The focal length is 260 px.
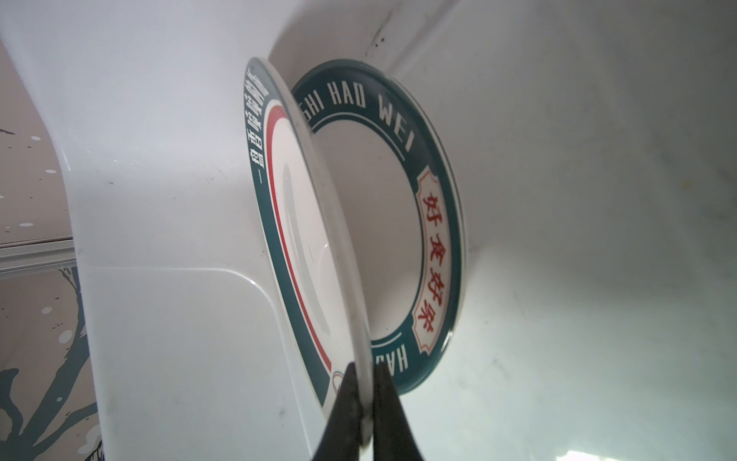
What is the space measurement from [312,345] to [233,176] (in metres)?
0.145

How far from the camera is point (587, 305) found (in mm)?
85

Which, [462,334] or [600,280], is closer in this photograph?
[600,280]

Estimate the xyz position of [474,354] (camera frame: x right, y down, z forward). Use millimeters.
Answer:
(49, 55, 118)

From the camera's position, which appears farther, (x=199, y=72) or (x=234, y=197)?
(x=234, y=197)

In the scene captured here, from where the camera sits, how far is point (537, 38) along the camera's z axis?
82 millimetres

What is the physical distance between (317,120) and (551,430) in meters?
0.170

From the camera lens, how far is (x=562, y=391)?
3.69 inches

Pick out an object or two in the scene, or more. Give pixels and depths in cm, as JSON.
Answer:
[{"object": "lettered plate", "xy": [435, 223], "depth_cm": 10.5}, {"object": "white plate", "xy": [303, 223], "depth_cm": 17.4}]

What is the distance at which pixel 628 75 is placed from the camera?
6.9 centimetres

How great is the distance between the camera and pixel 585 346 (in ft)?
0.284

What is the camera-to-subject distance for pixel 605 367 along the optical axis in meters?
0.083

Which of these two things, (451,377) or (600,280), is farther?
(451,377)

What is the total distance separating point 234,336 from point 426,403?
5.77 inches

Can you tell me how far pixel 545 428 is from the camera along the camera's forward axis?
3.93 inches

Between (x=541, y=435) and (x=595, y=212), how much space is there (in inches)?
3.31

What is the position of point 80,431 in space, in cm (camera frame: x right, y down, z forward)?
(-47.3, 31.5, 42.5)

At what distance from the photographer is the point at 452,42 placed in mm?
102
